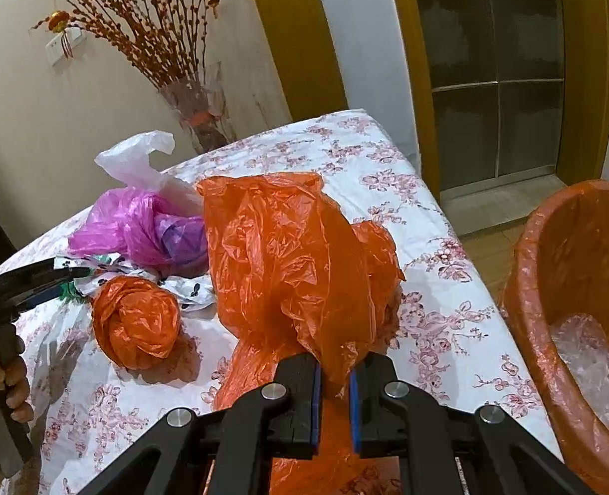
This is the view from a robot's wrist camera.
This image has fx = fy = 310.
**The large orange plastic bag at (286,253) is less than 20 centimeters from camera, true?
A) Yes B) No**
A

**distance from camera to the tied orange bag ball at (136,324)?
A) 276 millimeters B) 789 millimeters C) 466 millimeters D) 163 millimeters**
D

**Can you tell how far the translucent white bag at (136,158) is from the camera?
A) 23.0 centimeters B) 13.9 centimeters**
A

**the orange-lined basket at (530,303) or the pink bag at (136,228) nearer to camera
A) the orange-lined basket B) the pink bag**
A

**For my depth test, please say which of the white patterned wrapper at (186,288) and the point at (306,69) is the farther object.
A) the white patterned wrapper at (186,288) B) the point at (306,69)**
B

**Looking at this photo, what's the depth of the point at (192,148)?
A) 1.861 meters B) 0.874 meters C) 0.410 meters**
B

